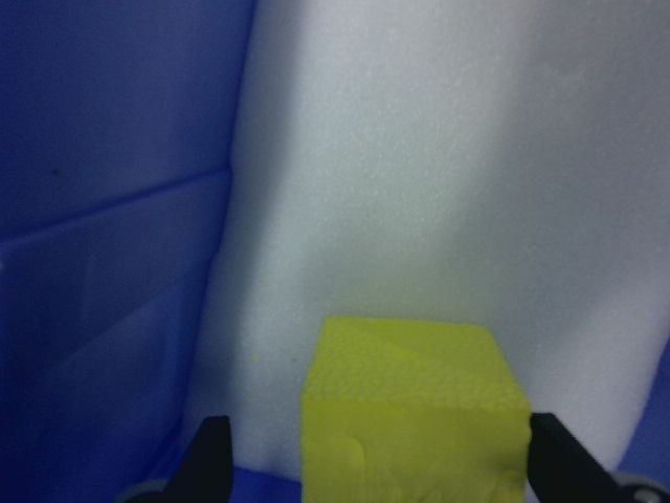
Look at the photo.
How much distance separates the camera from the spot at column 434, row 209 (mm)? No need to be exact. Digits only.

174

How far back from the lens is the spot at column 250, row 228 (mm)? No need to be exact. Digits only.

182

What distance is the spot at column 454, row 447 from the camera at (mm)? No need to be exact. Digits only.

121

If you measured from the camera, would the spot at column 383, row 31 or the spot at column 451, row 431 be closer?

spot at column 451, row 431

Tell me the distance from the viewpoint to the spot at column 298, row 369. Measure in mm. No need to be exact. Digits only.

195

is the spot at column 404, row 483 closer than 59 millimeters to the camera

No.

